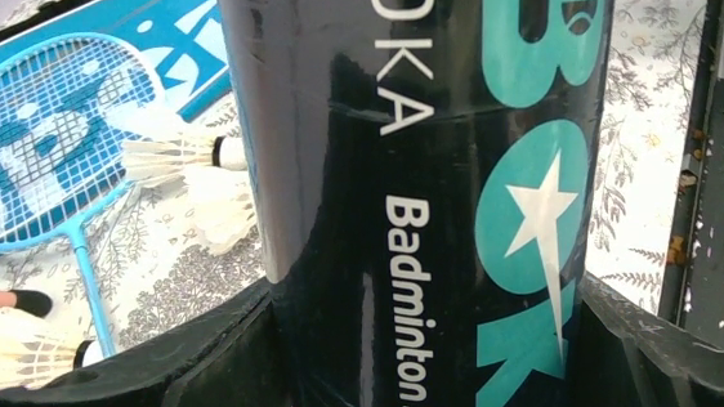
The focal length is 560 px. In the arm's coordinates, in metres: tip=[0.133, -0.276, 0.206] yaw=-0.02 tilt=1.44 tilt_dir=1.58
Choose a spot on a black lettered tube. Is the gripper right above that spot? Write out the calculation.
Black lettered tube: pixel (418, 5)
Spot straight below the gripper: (437, 277)
Error right in the image ≈ 0.014 m (as if seen from straight overhead; perspective puts the point's pixel left of the landing spot)
Error up in the image ≈ -0.009 m (as if seen from straight overhead; perspective puts the point's pixel above the landing spot)
Image right, in the arm's axes = (cos(yaw), sin(yaw)) = (cos(-0.02), sin(-0.02)) = (1.000, -0.020)
Image up, in the arm's axes = (-sin(yaw), cos(yaw)) = (0.020, 1.000)
Move = error right × image right + error up × image up = 0.014 × (1.000, -0.020) + (-0.009) × (0.020, 1.000) = (0.014, -0.009) m
New position = tip + move = (0.133, -0.276) + (0.014, -0.009) = (0.147, -0.285) m
Length of the move = √(0.014² + (-0.009)²) = 0.017 m
Lined up (within 0.02 m)? 0.017 < 0.02, so yes
